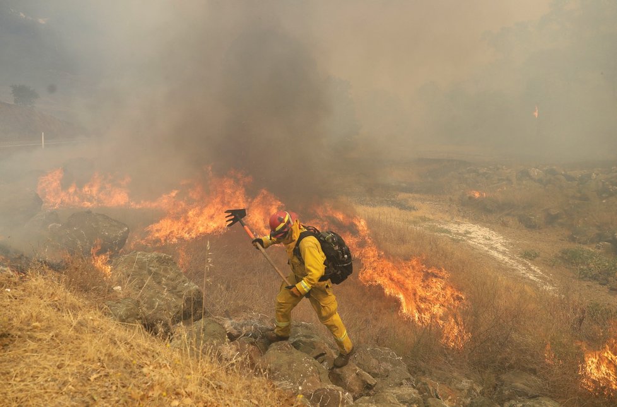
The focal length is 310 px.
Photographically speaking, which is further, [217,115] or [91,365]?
[217,115]

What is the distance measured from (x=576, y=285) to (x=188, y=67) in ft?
70.4

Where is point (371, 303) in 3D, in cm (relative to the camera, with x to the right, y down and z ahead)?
(176, 279, 869)

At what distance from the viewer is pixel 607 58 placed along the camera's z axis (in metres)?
33.2

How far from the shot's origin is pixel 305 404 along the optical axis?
11.0 feet

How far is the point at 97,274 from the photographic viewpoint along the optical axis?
5.01 m

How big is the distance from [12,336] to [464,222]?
60.6 ft

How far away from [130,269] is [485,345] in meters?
6.96

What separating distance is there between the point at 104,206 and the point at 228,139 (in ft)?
21.1

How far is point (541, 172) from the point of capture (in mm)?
21828

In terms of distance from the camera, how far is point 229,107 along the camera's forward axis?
1667cm

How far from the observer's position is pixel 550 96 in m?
37.4

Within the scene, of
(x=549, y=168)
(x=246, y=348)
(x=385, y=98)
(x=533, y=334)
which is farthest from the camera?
(x=385, y=98)

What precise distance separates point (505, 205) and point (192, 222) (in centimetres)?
1752

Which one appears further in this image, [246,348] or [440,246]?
[440,246]

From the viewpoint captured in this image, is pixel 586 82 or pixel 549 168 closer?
pixel 549 168

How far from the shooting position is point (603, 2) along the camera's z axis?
3259 cm

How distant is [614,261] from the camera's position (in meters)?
11.7

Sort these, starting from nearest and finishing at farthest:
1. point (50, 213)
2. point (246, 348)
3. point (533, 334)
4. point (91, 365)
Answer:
point (91, 365) → point (246, 348) → point (533, 334) → point (50, 213)

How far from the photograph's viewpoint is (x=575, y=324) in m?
6.77

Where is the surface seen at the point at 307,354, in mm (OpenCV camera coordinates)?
(-15, 2322, 4785)

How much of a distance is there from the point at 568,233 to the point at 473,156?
20623 millimetres

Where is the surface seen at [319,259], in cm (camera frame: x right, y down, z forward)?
(16, 80, 448)
